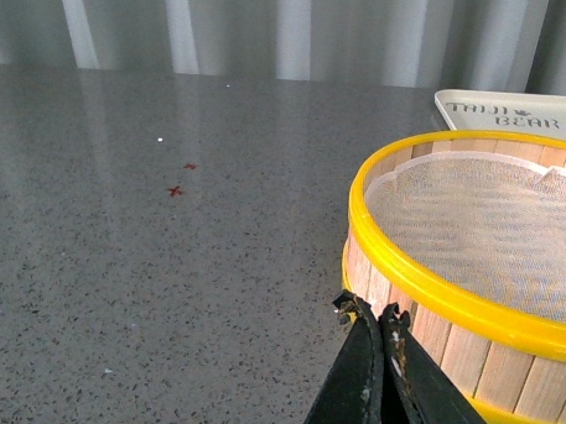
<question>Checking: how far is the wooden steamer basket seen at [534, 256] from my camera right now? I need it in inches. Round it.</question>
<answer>~11 inches.</answer>
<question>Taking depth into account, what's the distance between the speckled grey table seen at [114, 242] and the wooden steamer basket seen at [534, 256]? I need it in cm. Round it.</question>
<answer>~27 centimetres.</answer>
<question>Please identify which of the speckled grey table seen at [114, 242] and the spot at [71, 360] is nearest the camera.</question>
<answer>The spot at [71, 360].</answer>
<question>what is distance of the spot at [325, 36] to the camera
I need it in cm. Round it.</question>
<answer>~67 centimetres.</answer>
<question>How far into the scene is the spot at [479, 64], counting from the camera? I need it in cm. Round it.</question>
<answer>~66 centimetres.</answer>
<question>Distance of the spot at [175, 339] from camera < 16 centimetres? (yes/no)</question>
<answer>No.</answer>
